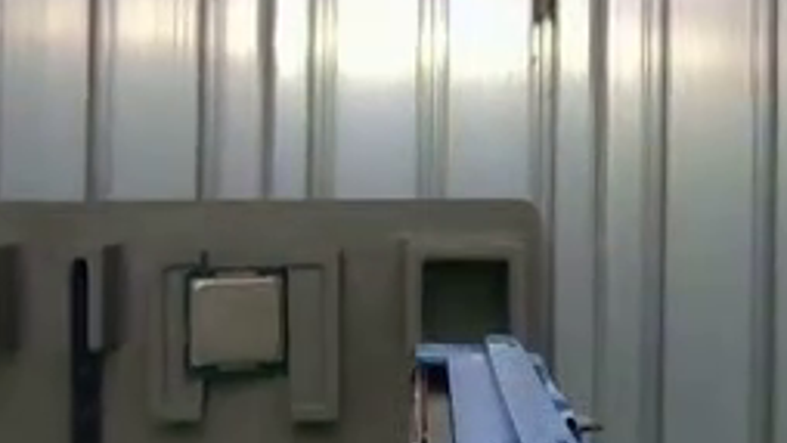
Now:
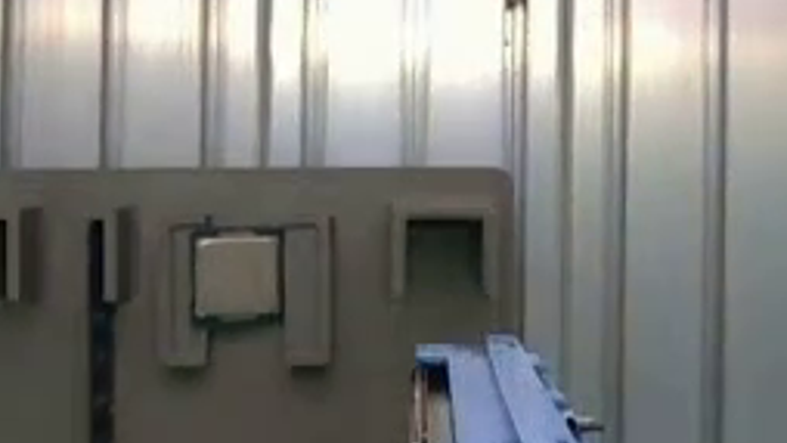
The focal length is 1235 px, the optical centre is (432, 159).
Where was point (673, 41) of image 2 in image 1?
[719, 59]
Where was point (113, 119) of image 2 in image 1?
[100, 147]
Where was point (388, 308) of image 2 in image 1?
[402, 356]
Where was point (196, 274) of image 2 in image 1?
[191, 318]
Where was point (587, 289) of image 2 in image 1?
[622, 334]
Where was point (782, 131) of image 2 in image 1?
out of view
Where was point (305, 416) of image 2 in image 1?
out of view
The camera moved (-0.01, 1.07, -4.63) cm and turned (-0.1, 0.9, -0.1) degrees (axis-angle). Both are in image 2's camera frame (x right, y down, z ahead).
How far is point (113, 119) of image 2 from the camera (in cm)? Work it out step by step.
In image 1: (100, 147)
Lens distortion: small
With the camera's turn undone = (100, 147) rotated by (0.1, -0.9, 0.1) degrees = (79, 144)
Disparity in x = 79 - 113 = -34 px
Pixels from centre = 79 - 432 = -353 px
Depth = (focal length * move right - pixels from centre * move ahead) / disparity = (1235 * (-0.01) - (-353) * (-4.63)) / (-34) = (-12.35 - 1634.39) / (-34) = -1646.74 / (-34) = 48.4 cm
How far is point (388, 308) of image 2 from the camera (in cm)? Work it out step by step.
In image 1: (402, 356)
Lens distortion: small
With the camera's turn undone = (402, 356) rotated by (0.1, -0.9, 0.1) degrees = (382, 354)
Disparity in y = 354 - 308 = 46 px
Pixels from centre = 354 - 159 = 195 px
Depth = (focal length * move down - pixels from centre * move ahead) / disparity = (1235 * 1.07 - 195 * (-4.63)) / 46 = (1321.45 - (-902.85)) / 46 = 2224.3 / 46 = 48.4 cm
